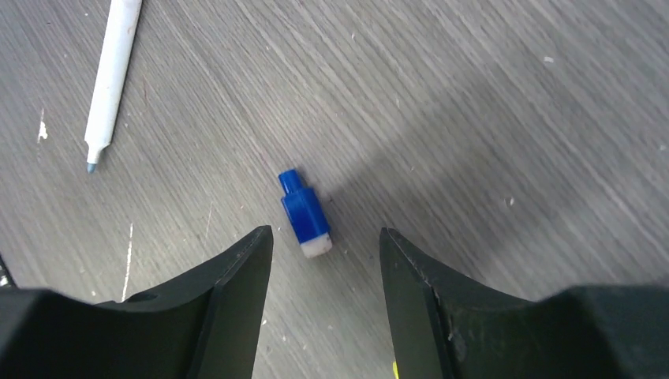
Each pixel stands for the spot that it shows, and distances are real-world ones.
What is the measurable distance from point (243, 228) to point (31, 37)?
0.649 ft

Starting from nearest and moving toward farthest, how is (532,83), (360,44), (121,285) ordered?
(532,83), (360,44), (121,285)

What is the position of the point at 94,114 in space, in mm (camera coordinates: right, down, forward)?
(-135, -45, 193)

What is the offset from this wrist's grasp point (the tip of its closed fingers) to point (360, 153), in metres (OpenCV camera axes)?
(0.017, -0.036, 0.003)

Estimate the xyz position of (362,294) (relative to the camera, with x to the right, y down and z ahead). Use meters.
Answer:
(0.015, 0.047, 0.157)

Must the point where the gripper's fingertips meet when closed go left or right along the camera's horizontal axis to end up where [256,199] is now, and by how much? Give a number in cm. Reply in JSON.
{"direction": "left", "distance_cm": 3.5}

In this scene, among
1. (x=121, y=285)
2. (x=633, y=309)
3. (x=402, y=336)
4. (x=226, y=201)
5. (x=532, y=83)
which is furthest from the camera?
(x=121, y=285)

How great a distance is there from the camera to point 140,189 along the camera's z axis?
199 millimetres

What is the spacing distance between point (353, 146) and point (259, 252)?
62mm

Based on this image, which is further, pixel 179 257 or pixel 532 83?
pixel 179 257

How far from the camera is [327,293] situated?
163 mm

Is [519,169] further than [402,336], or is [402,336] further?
[519,169]

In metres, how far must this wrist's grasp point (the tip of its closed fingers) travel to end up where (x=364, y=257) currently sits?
0.022

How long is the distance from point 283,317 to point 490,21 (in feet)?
0.527

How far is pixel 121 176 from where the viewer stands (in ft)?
0.668

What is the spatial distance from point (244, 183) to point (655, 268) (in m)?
0.171

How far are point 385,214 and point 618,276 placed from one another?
88 millimetres

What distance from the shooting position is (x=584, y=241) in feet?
0.412

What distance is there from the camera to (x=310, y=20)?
15.5 centimetres

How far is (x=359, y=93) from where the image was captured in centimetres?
15.0

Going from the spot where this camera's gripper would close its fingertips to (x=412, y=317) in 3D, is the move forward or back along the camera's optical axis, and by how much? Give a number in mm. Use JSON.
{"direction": "back", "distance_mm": 58}

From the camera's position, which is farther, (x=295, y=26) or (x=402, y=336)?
(x=295, y=26)

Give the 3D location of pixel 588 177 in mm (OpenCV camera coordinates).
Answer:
(95, -6, 124)

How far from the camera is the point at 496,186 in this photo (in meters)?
0.134

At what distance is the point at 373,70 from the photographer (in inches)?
5.79

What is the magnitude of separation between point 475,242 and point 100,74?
8.39 inches

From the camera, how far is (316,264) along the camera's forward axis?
0.538 ft
